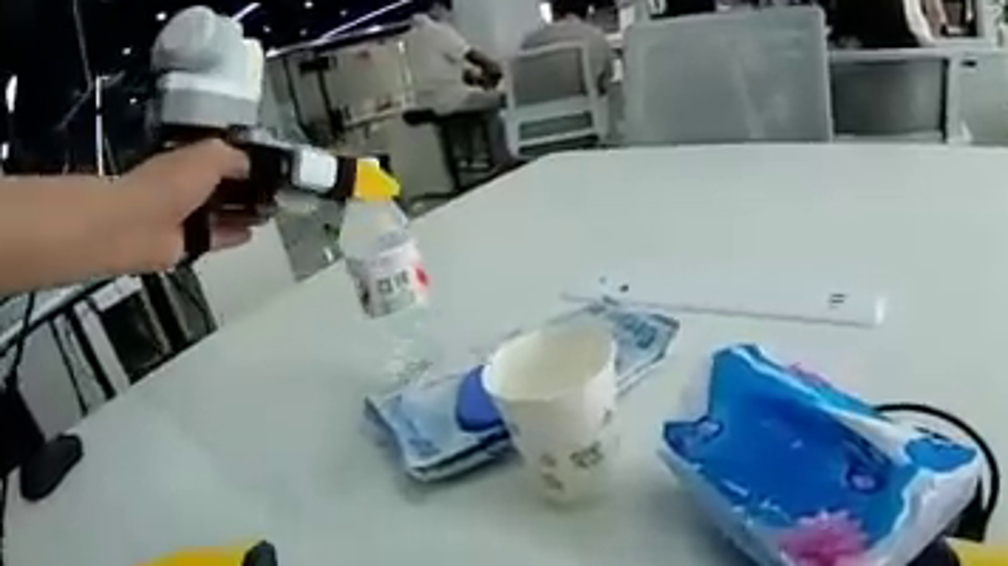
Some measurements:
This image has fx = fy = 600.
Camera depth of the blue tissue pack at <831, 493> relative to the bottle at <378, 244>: closer.
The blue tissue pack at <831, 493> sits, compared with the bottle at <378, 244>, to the right in the photo.
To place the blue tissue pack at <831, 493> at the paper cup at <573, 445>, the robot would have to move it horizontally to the left in the image.
